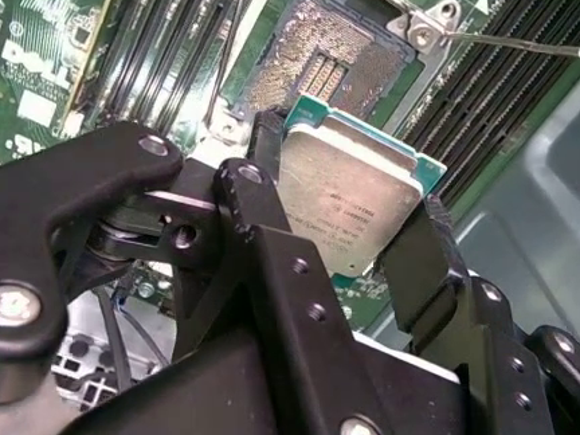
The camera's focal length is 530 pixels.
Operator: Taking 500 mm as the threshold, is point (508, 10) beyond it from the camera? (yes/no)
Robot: no
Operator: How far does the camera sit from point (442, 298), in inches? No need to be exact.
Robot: 5 in
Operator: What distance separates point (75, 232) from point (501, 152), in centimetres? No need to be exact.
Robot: 19 cm
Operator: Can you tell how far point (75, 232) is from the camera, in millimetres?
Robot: 90 mm
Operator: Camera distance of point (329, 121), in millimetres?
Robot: 139 mm
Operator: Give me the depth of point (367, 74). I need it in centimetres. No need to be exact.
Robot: 21 cm
